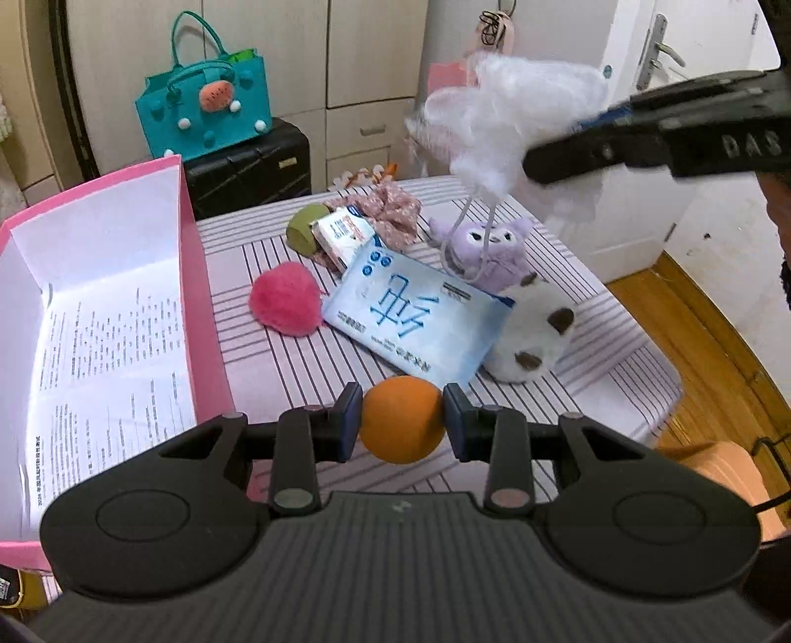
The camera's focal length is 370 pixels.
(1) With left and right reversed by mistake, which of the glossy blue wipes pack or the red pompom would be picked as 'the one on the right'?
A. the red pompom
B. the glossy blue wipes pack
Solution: A
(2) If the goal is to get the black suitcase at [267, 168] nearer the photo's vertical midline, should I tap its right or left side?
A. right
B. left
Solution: B
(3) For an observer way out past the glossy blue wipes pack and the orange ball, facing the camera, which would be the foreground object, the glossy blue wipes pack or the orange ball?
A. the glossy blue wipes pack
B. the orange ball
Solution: A
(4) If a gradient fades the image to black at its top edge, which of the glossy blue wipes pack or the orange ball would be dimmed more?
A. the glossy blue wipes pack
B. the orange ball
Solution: A
